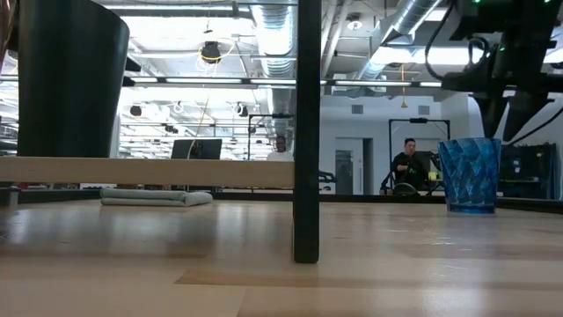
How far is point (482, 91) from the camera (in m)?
0.408
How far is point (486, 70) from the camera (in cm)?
45.0
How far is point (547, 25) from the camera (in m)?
0.384
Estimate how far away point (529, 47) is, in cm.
39.2
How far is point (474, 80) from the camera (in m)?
0.404
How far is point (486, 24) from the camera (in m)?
0.400
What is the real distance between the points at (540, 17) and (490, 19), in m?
0.059
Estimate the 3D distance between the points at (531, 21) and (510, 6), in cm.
3.6
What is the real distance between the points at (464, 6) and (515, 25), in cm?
7.8
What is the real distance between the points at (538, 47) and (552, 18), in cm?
3.7
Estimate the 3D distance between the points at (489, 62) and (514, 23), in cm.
6.0
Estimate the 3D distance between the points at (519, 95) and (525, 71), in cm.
6.2
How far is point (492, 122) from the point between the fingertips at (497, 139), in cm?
4.2
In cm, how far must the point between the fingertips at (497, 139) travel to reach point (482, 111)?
5.3
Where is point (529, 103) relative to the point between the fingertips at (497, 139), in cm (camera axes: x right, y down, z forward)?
2.1, -5.1, -3.4
